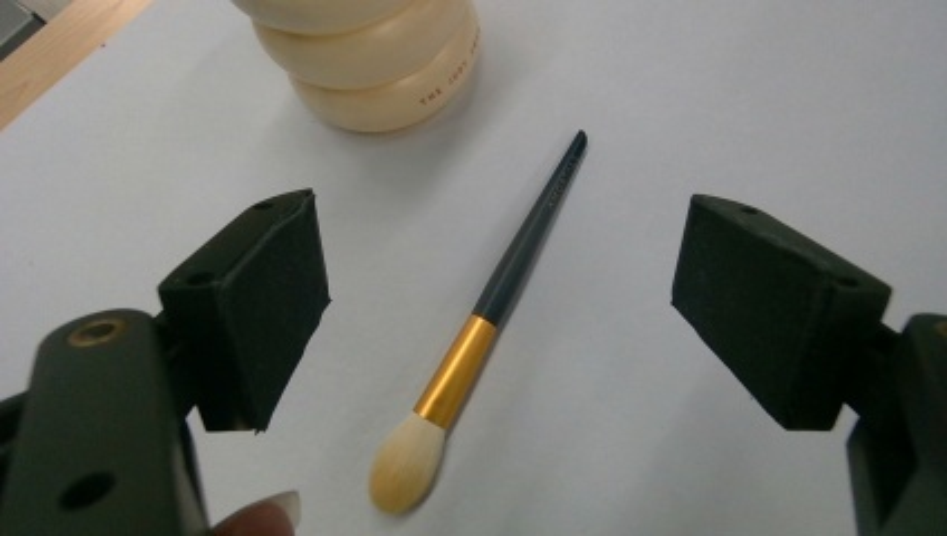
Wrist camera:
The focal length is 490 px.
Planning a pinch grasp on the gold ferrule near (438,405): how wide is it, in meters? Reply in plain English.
From the image, the width of the gold ferrule near (438,405) is estimated at 0.015 meters.

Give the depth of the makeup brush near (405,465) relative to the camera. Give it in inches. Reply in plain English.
Measured from the camera, the makeup brush near (405,465) is 7.3 inches away.

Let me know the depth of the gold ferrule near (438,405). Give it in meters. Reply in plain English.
The gold ferrule near (438,405) is at a depth of 0.192 meters.

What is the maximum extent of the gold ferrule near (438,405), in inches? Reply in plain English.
The maximum extent of the gold ferrule near (438,405) is roughly 1.8 inches.

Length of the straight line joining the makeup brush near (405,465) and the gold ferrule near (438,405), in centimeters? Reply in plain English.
Taking depth into account, the makeup brush near (405,465) and the gold ferrule near (438,405) are 2.6 centimeters apart.

